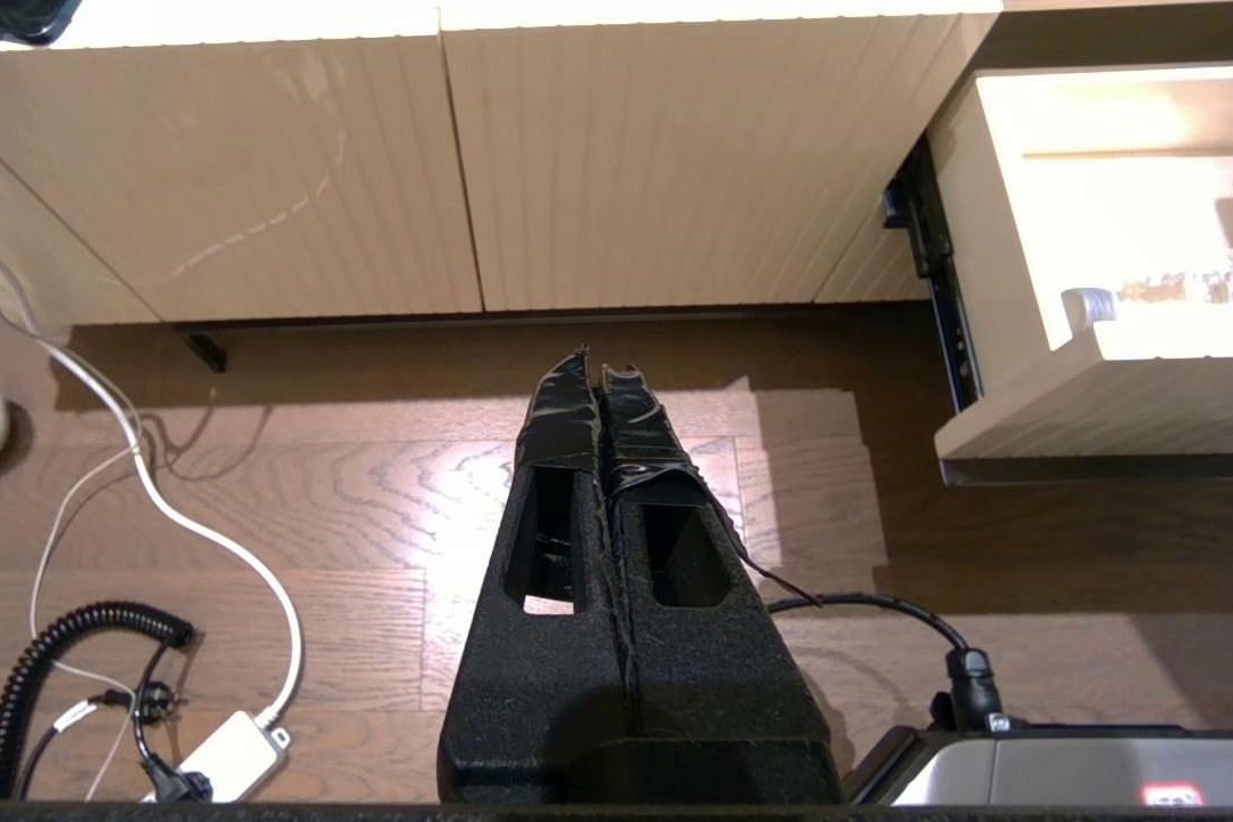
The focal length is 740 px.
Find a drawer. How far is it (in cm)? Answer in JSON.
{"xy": [1089, 158], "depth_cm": 50.9}
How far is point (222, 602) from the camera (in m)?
0.765
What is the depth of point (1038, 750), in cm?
44.1
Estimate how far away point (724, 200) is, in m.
0.556
